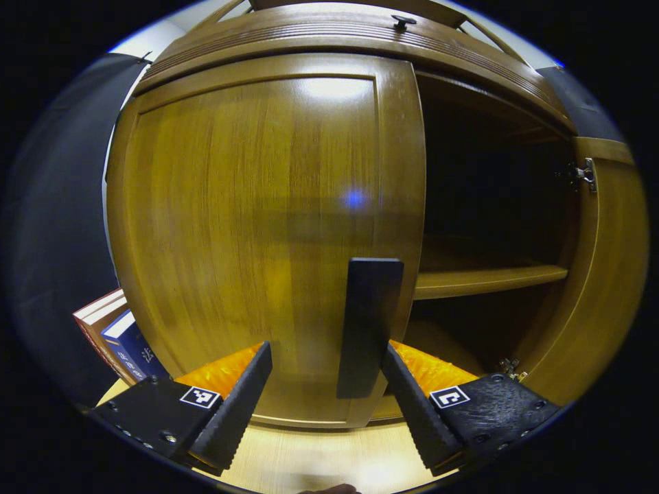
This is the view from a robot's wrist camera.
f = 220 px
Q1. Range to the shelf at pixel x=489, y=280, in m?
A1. around 0.149 meters

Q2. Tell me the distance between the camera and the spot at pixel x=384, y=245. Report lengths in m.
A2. around 0.141 meters

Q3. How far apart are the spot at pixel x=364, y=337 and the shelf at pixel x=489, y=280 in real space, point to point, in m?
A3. around 0.121 meters

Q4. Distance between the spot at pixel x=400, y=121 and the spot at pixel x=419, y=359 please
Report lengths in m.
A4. around 0.166 meters

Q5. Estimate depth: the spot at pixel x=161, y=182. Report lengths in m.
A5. around 0.121 meters

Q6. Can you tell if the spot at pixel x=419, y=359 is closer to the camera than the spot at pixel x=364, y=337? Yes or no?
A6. yes

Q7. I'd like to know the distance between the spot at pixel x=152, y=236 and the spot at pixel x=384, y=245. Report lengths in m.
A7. around 0.177 meters

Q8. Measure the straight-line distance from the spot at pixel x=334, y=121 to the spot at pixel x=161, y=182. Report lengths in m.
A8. around 0.132 meters

